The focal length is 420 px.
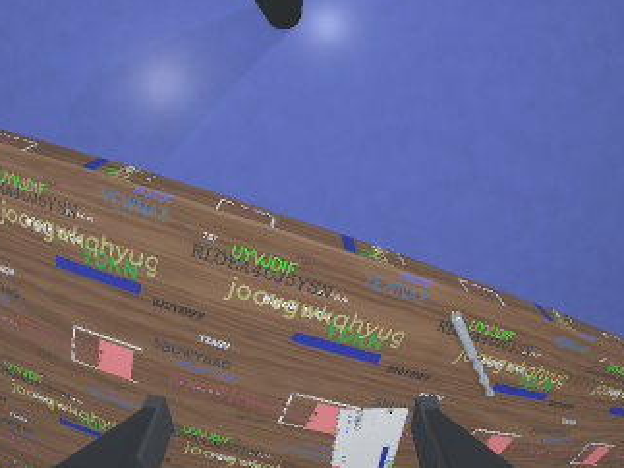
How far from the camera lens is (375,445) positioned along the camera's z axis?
1.003 ft

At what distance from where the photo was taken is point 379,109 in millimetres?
1019

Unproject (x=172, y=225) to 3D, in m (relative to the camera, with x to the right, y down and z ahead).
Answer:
(-0.080, -0.006, 0.231)

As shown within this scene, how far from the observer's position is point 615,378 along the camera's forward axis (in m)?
0.295

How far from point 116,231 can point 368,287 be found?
156mm

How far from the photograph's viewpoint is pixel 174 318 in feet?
0.836

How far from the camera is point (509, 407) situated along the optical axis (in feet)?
0.977

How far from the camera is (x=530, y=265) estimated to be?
1.200 metres

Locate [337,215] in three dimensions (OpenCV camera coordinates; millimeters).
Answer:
(68, -50, 1124)

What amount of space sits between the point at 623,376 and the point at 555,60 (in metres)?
0.989

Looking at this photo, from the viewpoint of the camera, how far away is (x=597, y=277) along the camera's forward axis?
1226 mm

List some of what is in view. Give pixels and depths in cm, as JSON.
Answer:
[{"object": "card", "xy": [366, 439], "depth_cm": 30.2}]

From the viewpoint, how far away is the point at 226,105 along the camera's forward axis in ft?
3.297

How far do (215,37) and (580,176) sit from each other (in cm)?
110.8
